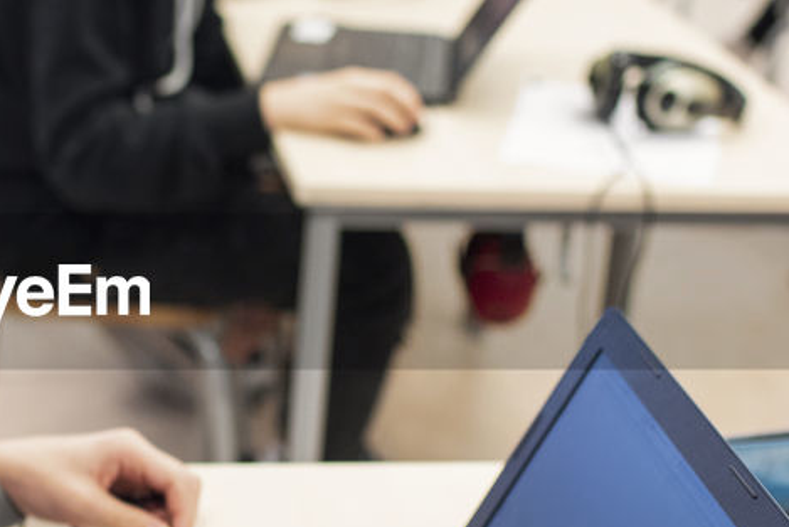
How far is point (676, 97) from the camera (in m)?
1.923
